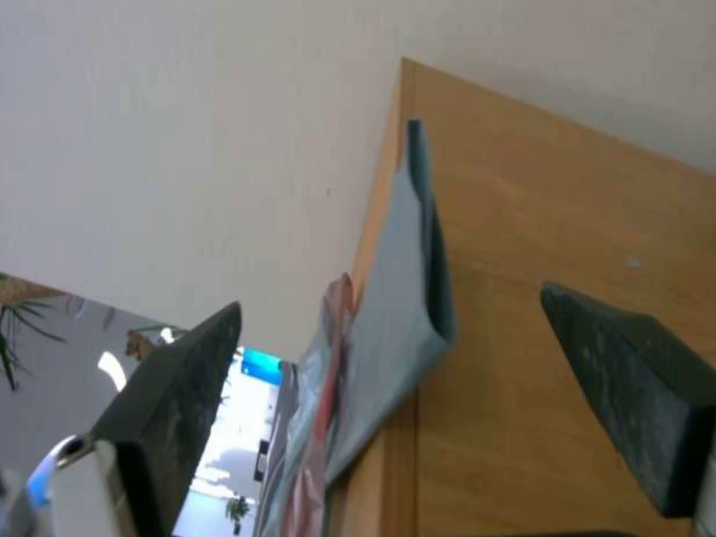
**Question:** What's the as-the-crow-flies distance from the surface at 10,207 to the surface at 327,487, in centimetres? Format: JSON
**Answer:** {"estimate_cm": 58.0}

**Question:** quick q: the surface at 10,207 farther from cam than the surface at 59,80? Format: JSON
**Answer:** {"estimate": true}

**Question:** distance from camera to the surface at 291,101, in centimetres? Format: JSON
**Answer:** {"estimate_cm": 39.2}

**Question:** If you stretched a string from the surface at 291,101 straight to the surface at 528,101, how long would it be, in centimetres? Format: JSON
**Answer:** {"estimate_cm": 23.6}

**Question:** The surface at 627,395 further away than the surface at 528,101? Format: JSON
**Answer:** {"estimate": false}

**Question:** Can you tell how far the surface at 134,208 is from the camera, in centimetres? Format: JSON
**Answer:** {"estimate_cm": 48.9}

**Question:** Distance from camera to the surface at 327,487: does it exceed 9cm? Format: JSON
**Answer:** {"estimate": true}

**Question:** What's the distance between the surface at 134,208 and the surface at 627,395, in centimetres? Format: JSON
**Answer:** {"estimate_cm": 54.0}

